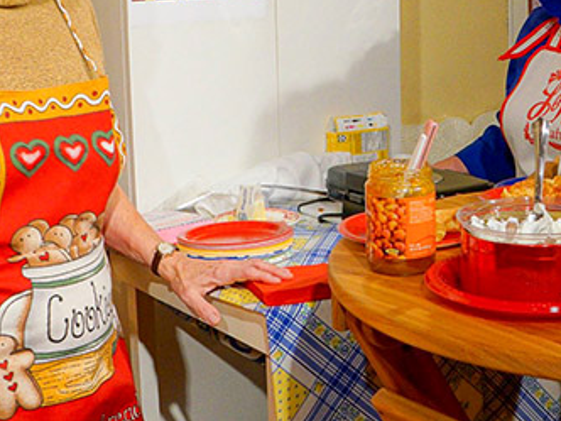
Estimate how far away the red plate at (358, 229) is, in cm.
185.7
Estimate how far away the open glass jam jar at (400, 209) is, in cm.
161.5
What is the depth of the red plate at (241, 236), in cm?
219.7
